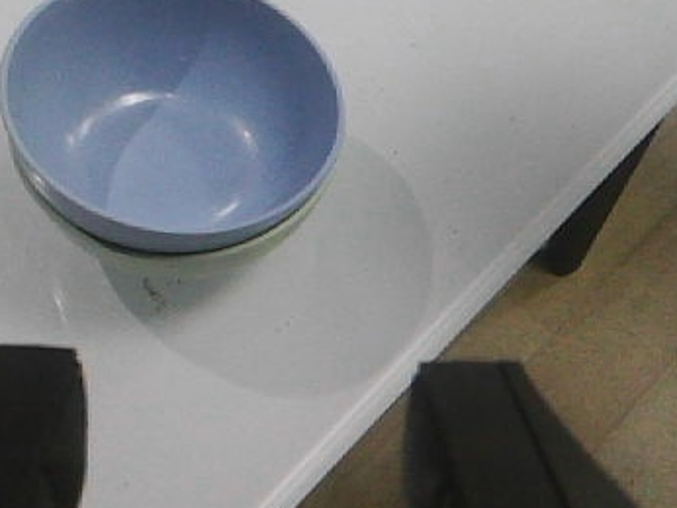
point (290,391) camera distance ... 39.1 centimeters
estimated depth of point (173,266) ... 34.9 centimeters
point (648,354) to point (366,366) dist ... 100.5 centimeters
